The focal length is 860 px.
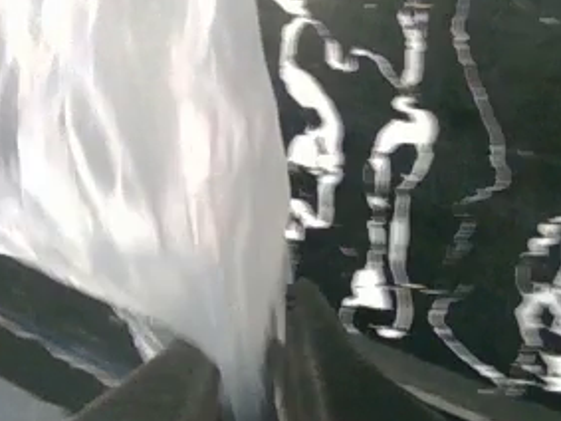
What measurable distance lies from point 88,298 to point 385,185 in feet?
0.734

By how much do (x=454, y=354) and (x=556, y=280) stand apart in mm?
59

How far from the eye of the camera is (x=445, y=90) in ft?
0.970

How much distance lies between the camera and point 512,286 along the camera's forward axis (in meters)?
0.313

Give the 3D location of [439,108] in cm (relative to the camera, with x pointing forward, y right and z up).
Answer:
(30.0, 5.5, 3.6)

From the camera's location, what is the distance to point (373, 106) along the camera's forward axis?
316mm

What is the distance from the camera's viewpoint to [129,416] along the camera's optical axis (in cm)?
8.5

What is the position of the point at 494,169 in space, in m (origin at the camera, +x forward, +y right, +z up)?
(0.298, 0.074, 0.014)

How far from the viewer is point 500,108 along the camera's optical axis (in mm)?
286

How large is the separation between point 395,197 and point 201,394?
241 mm

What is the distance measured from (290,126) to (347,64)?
0.040m

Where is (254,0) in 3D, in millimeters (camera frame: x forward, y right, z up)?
(326, -10, 80)

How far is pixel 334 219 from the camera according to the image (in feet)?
1.148

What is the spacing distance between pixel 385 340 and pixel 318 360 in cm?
26.2

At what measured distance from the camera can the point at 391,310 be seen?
1.158 feet

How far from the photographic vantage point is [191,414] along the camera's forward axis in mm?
87

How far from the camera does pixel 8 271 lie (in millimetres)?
525
